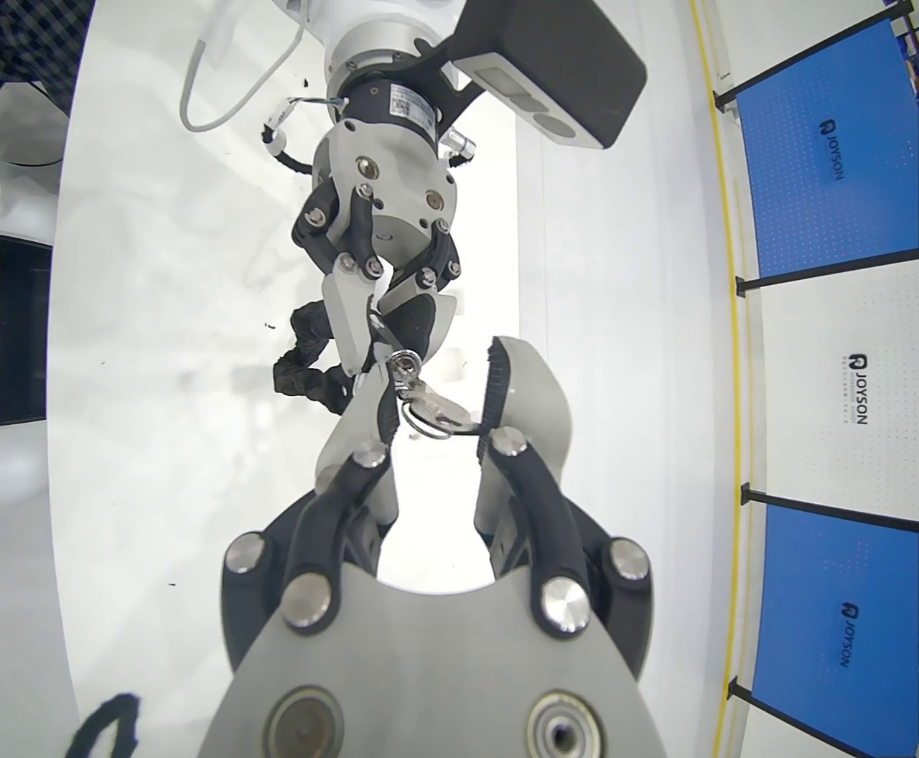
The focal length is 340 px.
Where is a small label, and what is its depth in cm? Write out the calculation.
Location: (410, 106)
Edges: (390, 95), (435, 123)
Size in the image = sqrt((435 - 390)^2 + (123 - 95)^2) = 53 px
Physical size ≈ 2.8 cm
Distance = focal length * physical size / size in the image = 340 * 2.8 / 53 = 18.0 cm
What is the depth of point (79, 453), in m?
0.323
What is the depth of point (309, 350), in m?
0.217
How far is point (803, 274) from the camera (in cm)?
240.3
